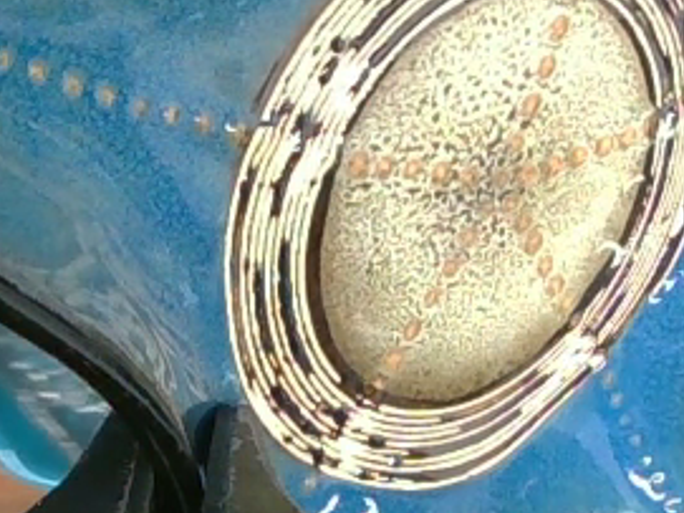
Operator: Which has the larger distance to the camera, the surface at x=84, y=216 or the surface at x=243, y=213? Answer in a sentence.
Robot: Between the surface at x=84, y=216 and the surface at x=243, y=213, the more distant from the lens is the surface at x=243, y=213.
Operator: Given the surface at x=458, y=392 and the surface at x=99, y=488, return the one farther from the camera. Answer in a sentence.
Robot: Looking at the surface at x=458, y=392 and the surface at x=99, y=488, the one further back is the surface at x=458, y=392.
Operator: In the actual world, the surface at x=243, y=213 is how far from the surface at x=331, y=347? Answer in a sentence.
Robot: The straight-line distance between the surface at x=243, y=213 and the surface at x=331, y=347 is 3.0 centimeters.
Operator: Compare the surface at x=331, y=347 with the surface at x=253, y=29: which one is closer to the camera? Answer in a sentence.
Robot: Between the surface at x=331, y=347 and the surface at x=253, y=29, the one closer to the camera is the surface at x=253, y=29.
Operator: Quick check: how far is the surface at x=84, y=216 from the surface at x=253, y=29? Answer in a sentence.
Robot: Going straight from the surface at x=84, y=216 to the surface at x=253, y=29 covers 3.3 centimeters.
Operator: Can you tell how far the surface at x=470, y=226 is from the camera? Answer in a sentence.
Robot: The range from the camera to the surface at x=470, y=226 is 16.6 centimeters.
